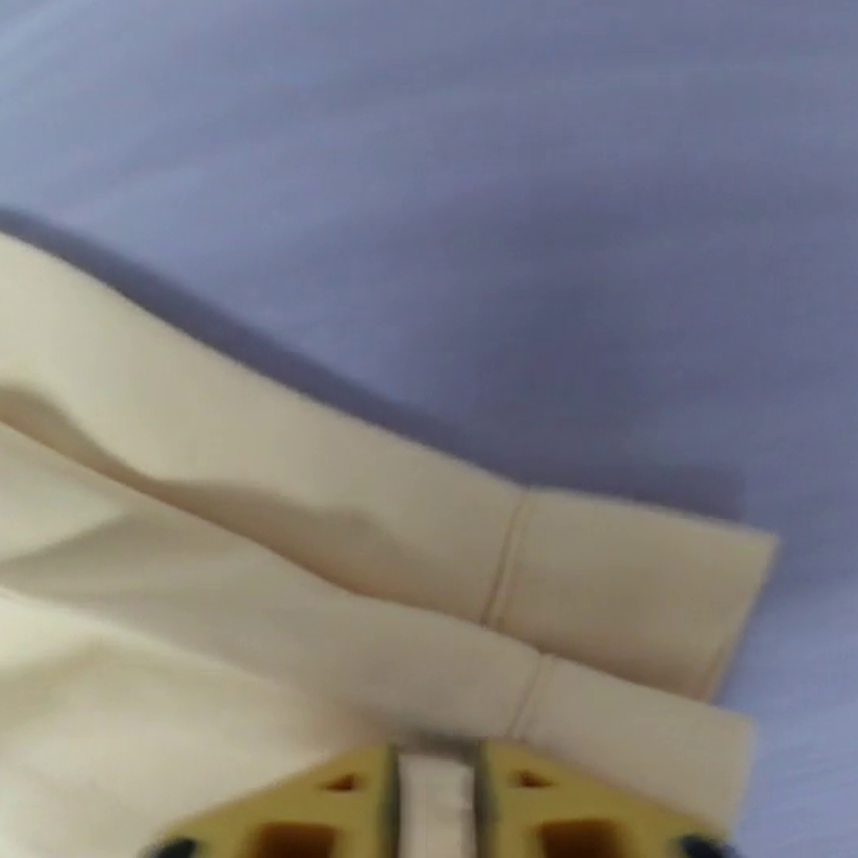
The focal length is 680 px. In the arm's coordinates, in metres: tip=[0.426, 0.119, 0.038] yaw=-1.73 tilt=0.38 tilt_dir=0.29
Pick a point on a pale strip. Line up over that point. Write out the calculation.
Pale strip: pixel (436, 831)
Spot straight below the gripper: (470, 753)
Gap right in the image ≈ -0.005 m
Gap up in the image ≈ -0.014 m
Image right, in the arm's axes = (cos(yaw), sin(yaw)) = (cos(-1.73), sin(-1.73)) = (-0.159, -0.987)
Image up, in the arm's axes = (-sin(yaw), cos(yaw)) = (0.987, -0.159)
Move = gap right × image right + gap up × image up = -0.005 × (-0.159, -0.987) + (-0.014) × (0.987, -0.159) = (-0.013, 0.007) m
Goal = tip + move = (0.426, 0.119) + (-0.013, 0.007) = (0.413, 0.126) m
Distance to move = √((-0.013)² + 0.007²) = 0.015 m
Lined up to begin with (within 0.02 m)? 0.015 < 0.02, so yes
